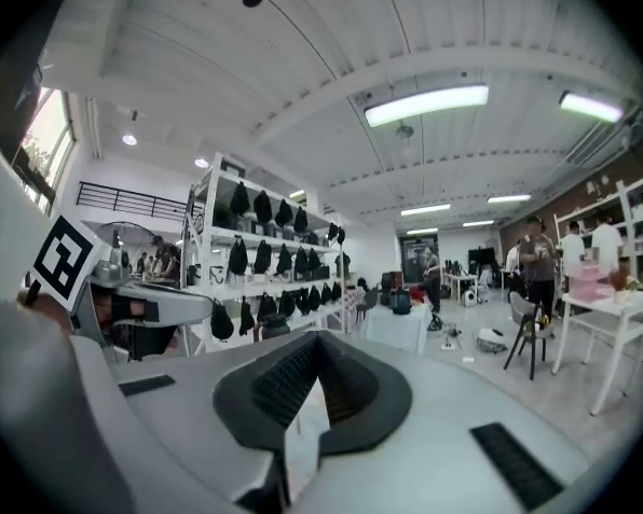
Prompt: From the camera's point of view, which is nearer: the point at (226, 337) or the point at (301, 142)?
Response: point at (226, 337)

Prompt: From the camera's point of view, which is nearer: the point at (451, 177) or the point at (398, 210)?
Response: point at (451, 177)

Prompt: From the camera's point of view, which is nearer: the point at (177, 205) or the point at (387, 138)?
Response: point at (387, 138)

